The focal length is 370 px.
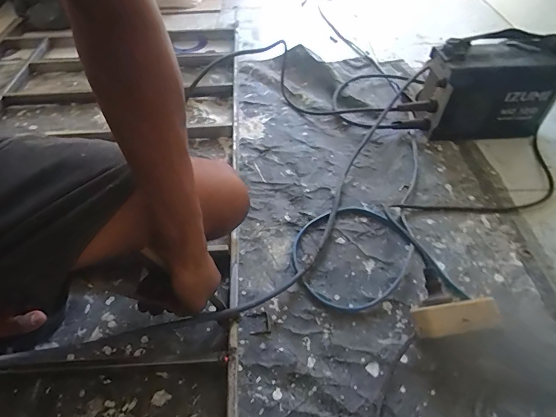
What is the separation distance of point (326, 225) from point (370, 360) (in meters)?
0.246

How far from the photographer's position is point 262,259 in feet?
2.123

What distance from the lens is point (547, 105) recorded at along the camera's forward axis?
819mm

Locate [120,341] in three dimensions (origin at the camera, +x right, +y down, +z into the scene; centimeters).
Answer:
(-23.6, 19.9, 53.9)

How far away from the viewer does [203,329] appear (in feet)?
1.808

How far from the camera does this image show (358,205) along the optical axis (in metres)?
0.734

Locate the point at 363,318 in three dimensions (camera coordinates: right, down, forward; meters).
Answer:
(0.130, 0.168, 0.578)

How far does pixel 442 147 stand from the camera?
2.813 feet

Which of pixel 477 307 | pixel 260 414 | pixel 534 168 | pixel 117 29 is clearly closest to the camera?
pixel 117 29

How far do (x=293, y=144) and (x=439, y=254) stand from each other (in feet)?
1.267

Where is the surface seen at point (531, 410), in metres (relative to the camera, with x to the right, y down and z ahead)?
(0.324, 0.258, 0.498)

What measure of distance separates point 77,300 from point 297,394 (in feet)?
1.223

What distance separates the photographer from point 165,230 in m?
0.403

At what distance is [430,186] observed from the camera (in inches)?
30.52

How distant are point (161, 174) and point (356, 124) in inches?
24.56

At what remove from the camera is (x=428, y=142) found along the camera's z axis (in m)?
0.865

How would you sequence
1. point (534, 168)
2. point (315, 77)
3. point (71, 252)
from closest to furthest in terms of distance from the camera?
point (71, 252) < point (534, 168) < point (315, 77)

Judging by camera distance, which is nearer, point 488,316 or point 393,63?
point 488,316

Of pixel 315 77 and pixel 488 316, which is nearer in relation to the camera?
pixel 488 316

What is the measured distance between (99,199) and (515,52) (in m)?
0.853

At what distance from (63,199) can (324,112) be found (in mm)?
677

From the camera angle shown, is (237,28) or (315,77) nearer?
(315,77)

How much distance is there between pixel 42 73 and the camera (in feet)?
3.477
